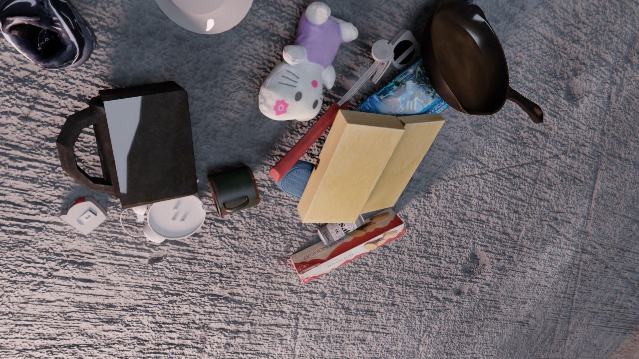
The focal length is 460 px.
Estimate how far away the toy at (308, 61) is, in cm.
80.1
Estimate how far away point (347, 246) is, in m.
1.05
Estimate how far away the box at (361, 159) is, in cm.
91.6
